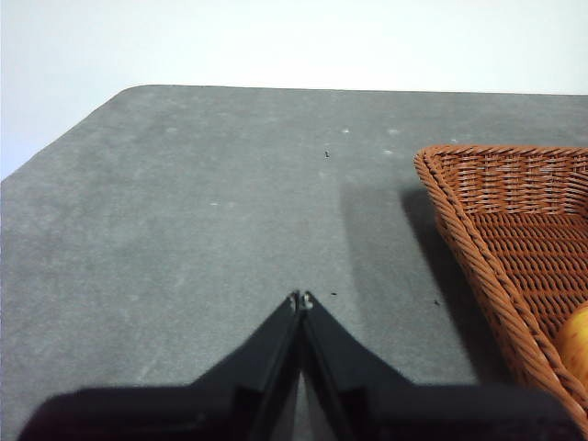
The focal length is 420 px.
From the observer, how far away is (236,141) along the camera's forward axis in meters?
0.526

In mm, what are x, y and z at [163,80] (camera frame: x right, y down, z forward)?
(-233, -240, 714)

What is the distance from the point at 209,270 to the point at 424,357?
165 mm

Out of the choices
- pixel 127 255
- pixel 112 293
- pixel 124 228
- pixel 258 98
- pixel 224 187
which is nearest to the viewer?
pixel 112 293

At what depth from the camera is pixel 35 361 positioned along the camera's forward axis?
24.8 cm

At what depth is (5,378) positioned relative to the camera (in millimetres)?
238

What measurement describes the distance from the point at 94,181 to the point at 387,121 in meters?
0.388

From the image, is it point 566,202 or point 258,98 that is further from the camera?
point 258,98

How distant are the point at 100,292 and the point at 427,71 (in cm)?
61.8

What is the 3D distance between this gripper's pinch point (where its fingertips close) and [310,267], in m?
0.203

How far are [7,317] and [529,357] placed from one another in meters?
0.309

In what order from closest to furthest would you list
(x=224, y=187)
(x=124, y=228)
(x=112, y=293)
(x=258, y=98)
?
(x=112, y=293) < (x=124, y=228) < (x=224, y=187) < (x=258, y=98)

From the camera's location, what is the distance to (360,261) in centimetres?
33.4

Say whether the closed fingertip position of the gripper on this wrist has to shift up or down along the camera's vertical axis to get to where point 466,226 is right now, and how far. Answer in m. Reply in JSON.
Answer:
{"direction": "up", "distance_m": 0.026}

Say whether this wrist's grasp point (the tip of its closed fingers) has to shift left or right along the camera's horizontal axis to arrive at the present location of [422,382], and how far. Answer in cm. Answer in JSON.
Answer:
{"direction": "right", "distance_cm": 6.9}

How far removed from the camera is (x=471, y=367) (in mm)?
252

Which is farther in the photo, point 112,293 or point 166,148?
point 166,148

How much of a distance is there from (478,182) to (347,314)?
0.186 metres

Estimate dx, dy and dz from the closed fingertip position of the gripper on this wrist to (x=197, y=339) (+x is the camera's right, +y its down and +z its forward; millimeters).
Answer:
(-66, 46, 142)

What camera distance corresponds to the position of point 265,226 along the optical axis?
37.1 centimetres

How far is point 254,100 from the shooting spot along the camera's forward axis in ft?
2.187

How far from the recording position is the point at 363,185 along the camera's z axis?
43.8 centimetres

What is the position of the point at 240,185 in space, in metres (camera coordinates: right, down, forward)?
(-0.063, -0.037, 0.432)

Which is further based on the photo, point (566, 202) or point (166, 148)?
point (166, 148)

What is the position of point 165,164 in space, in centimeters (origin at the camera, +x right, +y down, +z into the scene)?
(-15.1, -6.3, 46.6)

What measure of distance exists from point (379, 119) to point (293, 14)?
0.226 metres

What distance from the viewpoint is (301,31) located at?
672 mm
